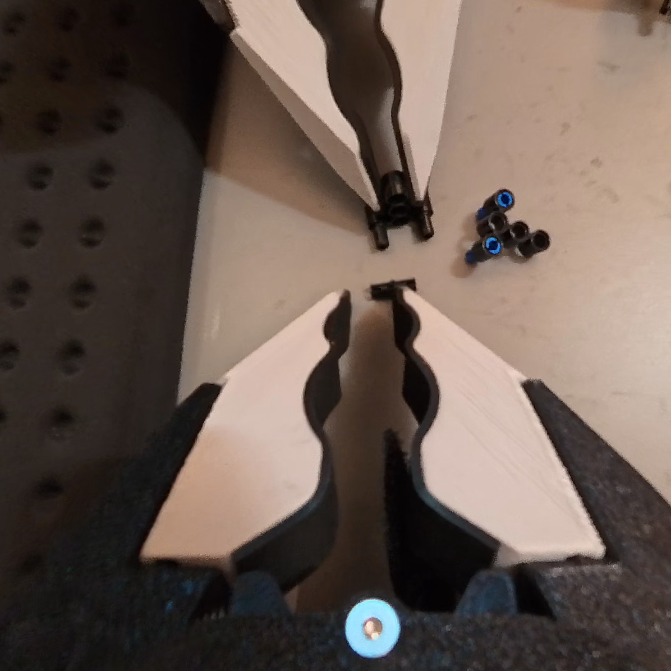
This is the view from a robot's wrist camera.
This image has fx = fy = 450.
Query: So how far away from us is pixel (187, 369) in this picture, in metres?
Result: 0.169 m
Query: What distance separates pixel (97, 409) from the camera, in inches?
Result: 6.0 in
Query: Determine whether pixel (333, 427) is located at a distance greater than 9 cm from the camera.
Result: Yes
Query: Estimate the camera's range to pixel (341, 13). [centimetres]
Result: 18.4 cm
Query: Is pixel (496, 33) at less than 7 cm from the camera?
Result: No
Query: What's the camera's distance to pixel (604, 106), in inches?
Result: 6.1 in
